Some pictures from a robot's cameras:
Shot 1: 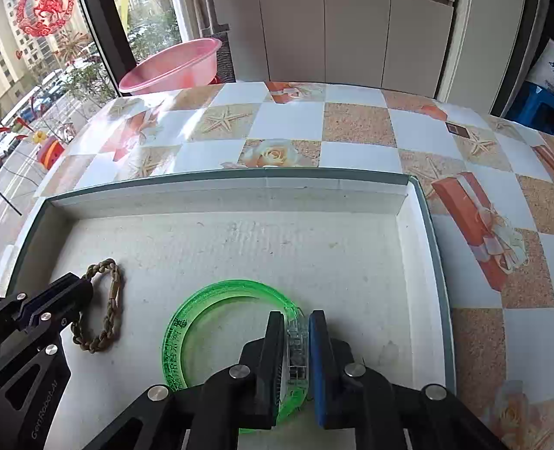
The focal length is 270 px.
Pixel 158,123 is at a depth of 26.5 cm.
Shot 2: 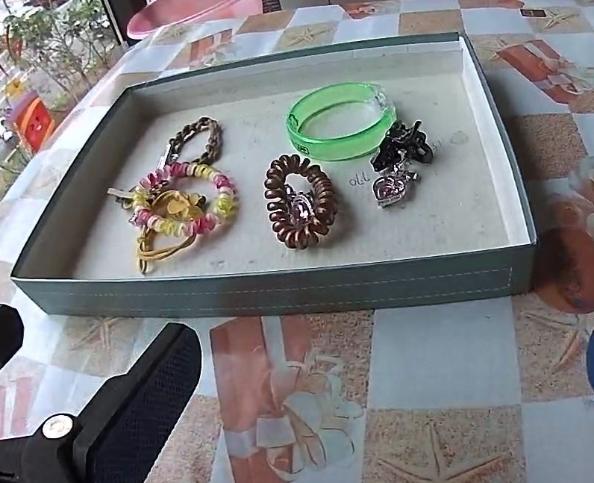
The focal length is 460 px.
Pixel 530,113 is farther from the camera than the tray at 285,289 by 6.9 cm.
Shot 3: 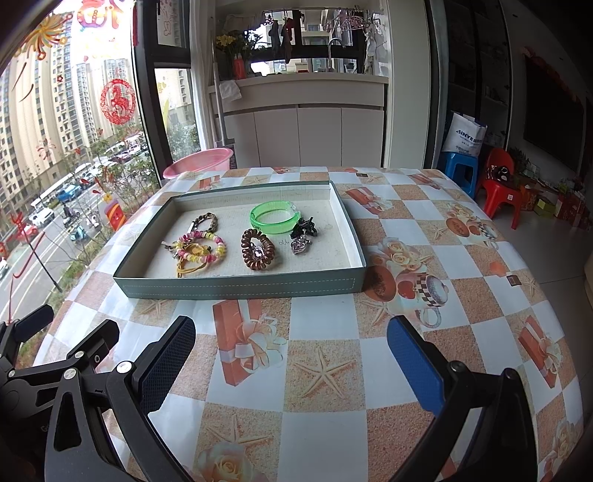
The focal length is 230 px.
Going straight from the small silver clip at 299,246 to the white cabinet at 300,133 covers 135.6 cm.
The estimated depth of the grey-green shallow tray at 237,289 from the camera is 22.0 cm.
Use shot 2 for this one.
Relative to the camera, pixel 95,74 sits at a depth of 111.5 cm.
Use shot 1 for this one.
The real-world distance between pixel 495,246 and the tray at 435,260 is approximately 8.4 cm.
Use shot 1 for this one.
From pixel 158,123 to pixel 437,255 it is 29.2 cm.
